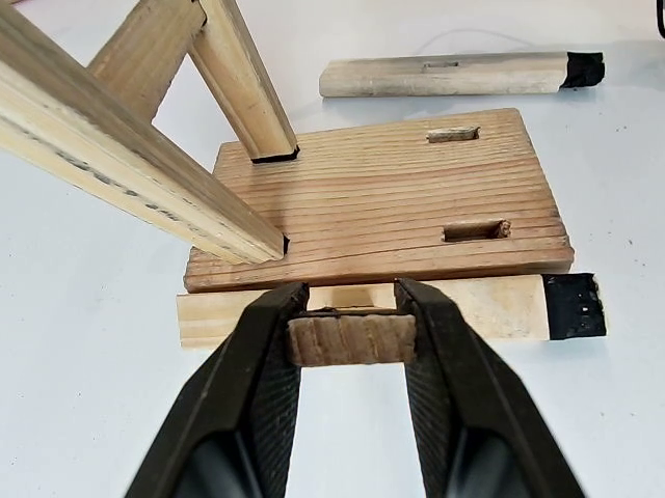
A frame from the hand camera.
If I drew a straight line from the spot at pixel (379, 174) to the spot at pixel (187, 31), how long would it be (millimetres)? Return JSON. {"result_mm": 113}
Distance between the spot at pixel (300, 110) and the spot at pixel (328, 333) please
I need it in millimetres. Return JSON. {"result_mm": 266}
I want to know how far the spot at pixel (153, 75) is from the camera. I need it in millimetres. Return JSON. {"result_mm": 123}
